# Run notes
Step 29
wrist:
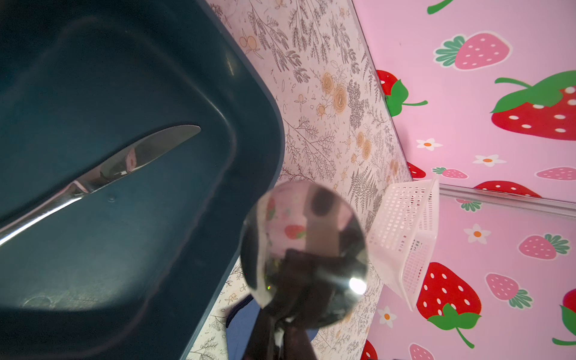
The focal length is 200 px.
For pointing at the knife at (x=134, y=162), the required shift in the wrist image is up.
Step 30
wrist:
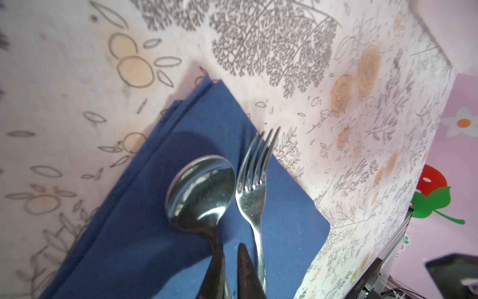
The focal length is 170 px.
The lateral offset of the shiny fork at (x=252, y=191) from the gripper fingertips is 1.3cm right.
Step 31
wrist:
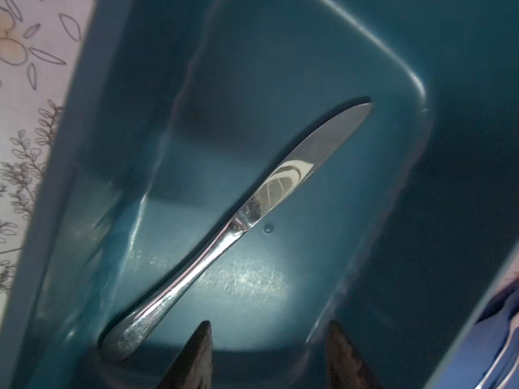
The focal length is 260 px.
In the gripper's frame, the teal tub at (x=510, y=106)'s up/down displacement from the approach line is 6.7cm up.
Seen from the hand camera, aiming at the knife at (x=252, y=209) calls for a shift up.
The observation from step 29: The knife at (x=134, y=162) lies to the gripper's left.
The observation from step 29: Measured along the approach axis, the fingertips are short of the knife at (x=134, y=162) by 8.9cm.
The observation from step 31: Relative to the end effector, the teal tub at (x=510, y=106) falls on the right.
